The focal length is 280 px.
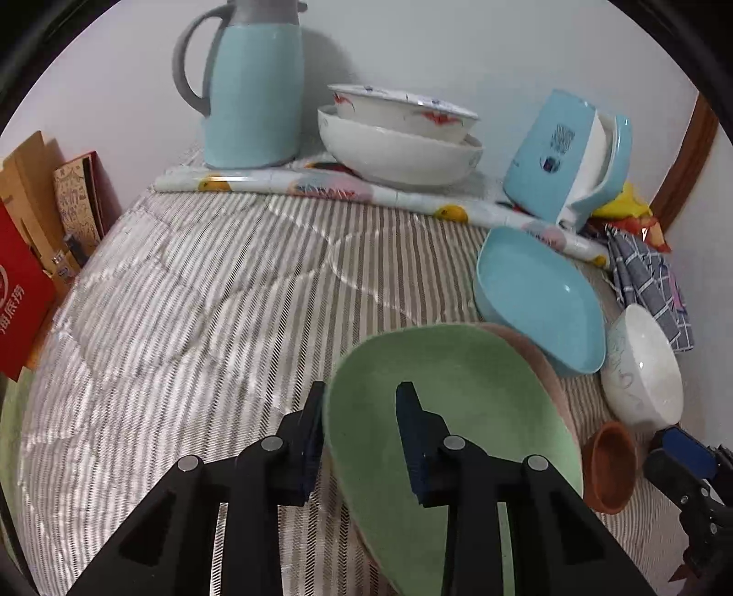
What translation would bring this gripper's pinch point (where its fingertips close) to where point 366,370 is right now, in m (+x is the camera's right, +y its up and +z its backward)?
(0.003, 0.010, -0.007)

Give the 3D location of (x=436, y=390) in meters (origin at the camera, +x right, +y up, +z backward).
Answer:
(0.042, -0.040, -0.152)

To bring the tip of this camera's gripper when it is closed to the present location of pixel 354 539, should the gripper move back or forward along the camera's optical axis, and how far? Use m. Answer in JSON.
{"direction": "back", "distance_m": 0.019}

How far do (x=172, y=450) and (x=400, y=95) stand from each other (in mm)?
459

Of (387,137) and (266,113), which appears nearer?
(387,137)

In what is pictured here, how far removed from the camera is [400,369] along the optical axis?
0.486 feet

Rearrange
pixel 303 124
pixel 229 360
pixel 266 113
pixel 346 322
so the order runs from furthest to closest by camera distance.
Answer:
pixel 303 124, pixel 266 113, pixel 346 322, pixel 229 360

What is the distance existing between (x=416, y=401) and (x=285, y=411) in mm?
79

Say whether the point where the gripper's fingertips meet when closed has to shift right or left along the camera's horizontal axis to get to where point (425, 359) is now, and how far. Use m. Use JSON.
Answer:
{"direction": "right", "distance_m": 0.035}

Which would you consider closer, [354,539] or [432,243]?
[354,539]

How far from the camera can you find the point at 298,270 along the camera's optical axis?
0.682 ft

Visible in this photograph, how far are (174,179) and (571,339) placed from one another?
0.44 metres

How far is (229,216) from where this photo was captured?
231 mm

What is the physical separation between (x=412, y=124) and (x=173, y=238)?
24.1cm

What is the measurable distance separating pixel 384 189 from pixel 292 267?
0.12 metres

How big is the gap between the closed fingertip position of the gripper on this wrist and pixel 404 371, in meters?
0.03

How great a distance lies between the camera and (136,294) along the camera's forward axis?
0.17 meters

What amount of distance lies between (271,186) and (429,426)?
255 mm

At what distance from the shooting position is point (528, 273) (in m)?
0.24

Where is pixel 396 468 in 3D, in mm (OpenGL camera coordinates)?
(17, -74, -126)

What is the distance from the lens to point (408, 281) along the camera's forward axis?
0.22m

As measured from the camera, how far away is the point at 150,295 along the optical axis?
17.2cm

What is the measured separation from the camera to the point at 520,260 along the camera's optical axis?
24.8cm

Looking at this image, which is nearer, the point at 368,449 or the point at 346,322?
the point at 368,449

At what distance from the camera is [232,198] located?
0.814 ft

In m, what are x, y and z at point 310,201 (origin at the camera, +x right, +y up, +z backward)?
(-0.050, 0.116, -0.258)

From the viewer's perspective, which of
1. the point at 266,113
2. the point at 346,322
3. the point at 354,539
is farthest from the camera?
the point at 266,113
